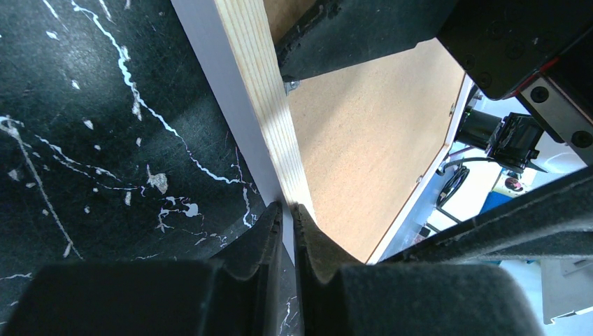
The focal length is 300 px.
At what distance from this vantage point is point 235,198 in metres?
0.140

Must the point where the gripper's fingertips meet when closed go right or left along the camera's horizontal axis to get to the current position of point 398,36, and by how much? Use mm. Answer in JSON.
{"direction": "right", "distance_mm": 44}

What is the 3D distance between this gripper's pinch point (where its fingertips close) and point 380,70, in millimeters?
103

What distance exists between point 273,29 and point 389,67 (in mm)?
114

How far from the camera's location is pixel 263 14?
8.2 cm

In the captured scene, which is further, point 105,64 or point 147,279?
point 105,64

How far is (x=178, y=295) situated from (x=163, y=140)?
7.6 cm

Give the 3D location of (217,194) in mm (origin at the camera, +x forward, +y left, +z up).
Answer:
(129, 31, -10)

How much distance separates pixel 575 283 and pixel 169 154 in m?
1.028

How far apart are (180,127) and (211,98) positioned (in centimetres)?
1.5

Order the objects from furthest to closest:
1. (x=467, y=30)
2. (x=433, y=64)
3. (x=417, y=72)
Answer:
(x=433, y=64), (x=417, y=72), (x=467, y=30)

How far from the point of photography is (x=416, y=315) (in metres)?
0.029

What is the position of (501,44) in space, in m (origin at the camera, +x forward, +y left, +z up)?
(0.109, -0.077, 0.046)

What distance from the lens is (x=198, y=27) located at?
8.2 cm

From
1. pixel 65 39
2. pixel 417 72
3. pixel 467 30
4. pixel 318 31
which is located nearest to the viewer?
pixel 65 39

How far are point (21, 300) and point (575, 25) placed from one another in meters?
0.140

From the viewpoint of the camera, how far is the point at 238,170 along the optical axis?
0.437ft

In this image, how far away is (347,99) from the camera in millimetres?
165

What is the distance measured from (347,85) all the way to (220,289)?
5.58 inches

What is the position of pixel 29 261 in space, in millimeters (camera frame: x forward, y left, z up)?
(81, 71, -25)

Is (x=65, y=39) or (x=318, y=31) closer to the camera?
(x=65, y=39)

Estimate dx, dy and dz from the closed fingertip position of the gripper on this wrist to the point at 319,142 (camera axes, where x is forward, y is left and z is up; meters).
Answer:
(0.011, -0.018, 0.033)

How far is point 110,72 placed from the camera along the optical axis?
0.253 ft

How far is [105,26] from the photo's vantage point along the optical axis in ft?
0.236

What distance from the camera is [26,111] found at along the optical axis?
6.7 cm

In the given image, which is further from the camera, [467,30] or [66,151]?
[467,30]

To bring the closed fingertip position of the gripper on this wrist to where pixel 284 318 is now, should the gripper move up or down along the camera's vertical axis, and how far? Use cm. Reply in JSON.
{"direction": "down", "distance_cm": 11.0}
